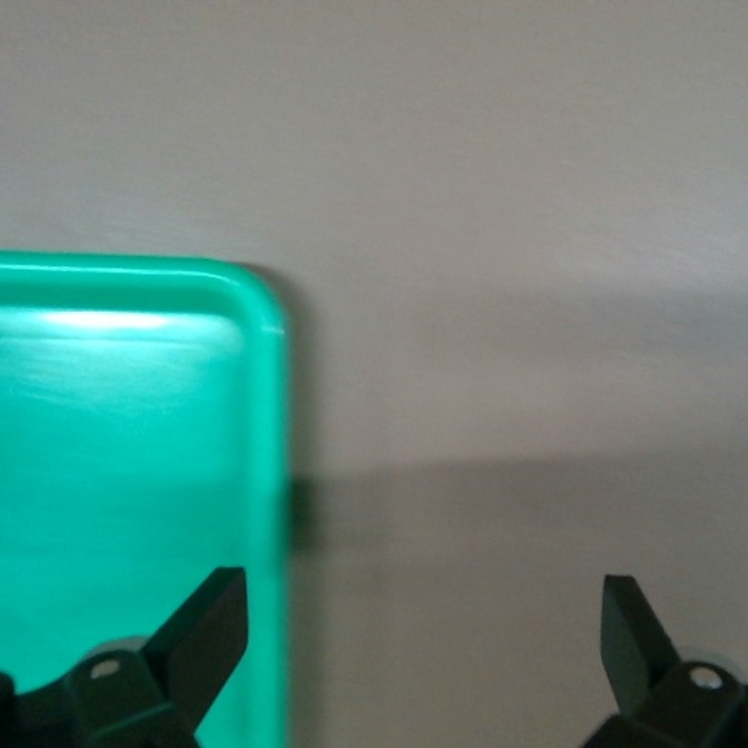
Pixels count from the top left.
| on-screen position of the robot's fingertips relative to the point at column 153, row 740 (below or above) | above |
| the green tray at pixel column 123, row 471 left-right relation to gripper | left |
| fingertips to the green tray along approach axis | 0.094 metres |
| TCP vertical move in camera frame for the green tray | up |
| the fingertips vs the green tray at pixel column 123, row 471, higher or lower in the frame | lower |
